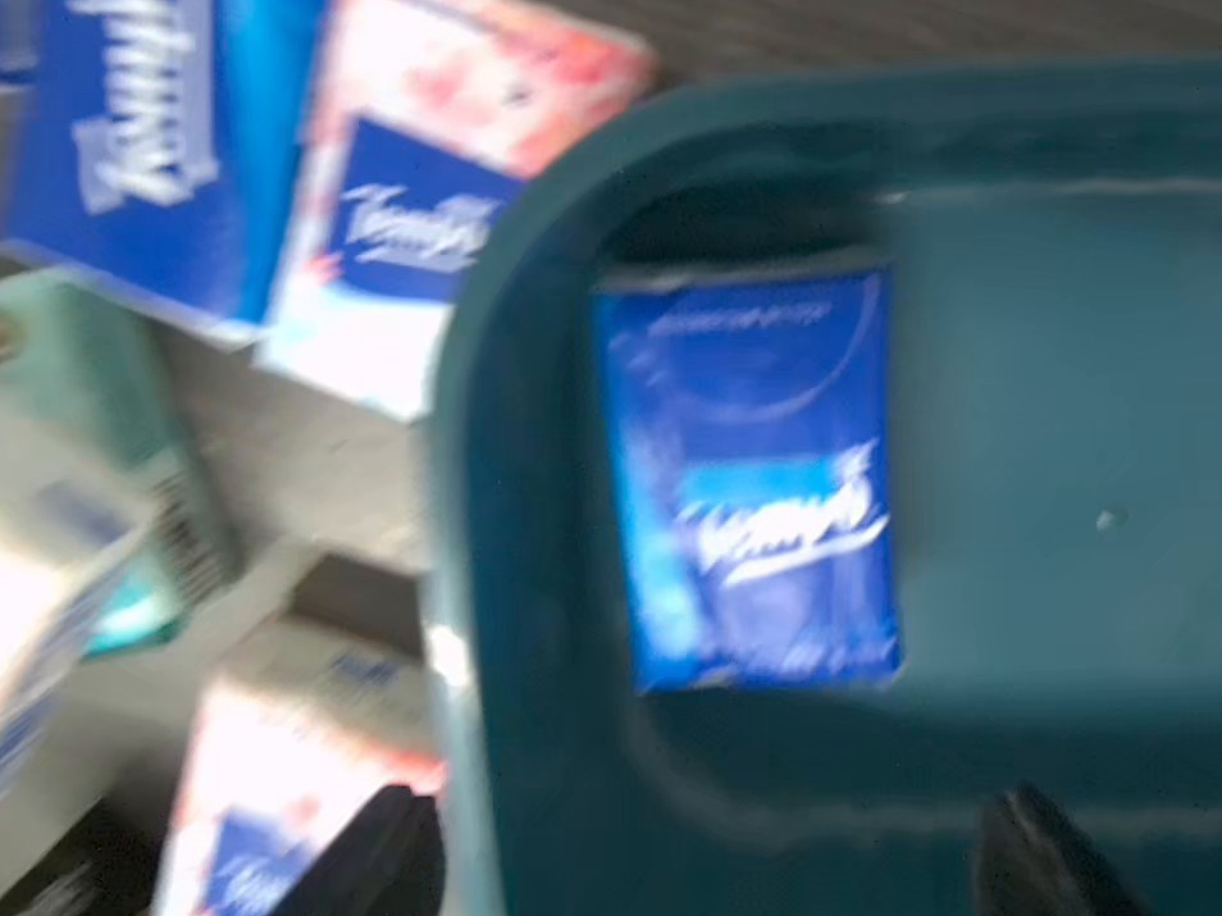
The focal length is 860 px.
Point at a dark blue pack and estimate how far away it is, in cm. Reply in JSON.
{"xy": [747, 367], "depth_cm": 14.8}
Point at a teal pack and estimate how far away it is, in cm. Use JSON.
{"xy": [30, 335], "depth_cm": 16.6}
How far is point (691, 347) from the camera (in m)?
0.148
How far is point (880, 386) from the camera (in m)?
0.149
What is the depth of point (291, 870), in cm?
17.5
